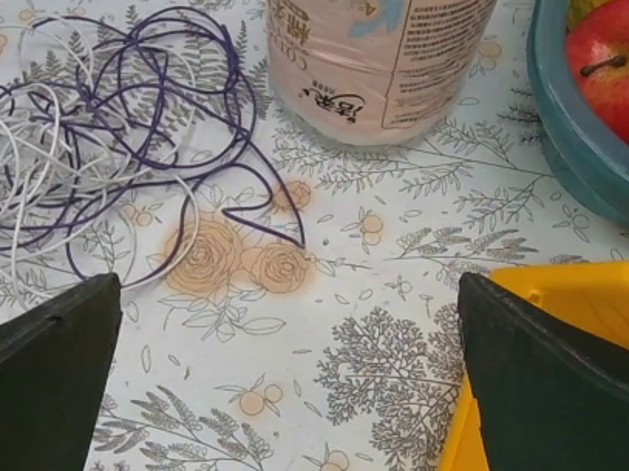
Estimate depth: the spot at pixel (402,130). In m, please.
about 0.306 m
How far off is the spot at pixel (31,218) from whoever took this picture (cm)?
about 32.0 cm
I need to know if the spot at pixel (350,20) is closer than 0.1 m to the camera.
no
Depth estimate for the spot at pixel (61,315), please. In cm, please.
about 11.1 cm
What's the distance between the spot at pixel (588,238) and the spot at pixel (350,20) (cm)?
about 16.6 cm
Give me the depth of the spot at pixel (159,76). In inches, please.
about 13.7 in
